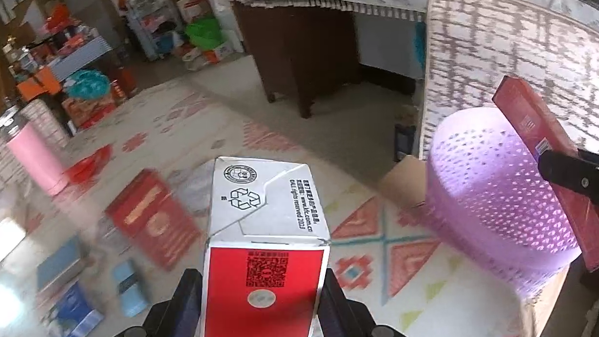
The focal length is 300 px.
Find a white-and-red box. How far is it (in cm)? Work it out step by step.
Pixel: (267, 234)
Endpoints: (204, 266), (323, 278)
Size in pixels = √((323 − 204)² + (278 − 266)²) = 120 px
Actual size ≈ 4.0 cm
Depth = focal length × actual size / size in pixels = 300 × 4.0 / 120 = 10.0 cm
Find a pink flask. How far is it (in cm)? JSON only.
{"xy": [21, 137], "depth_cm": 38.0}
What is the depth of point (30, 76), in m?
1.924
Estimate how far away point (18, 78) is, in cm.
185.6
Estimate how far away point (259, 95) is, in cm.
203.6
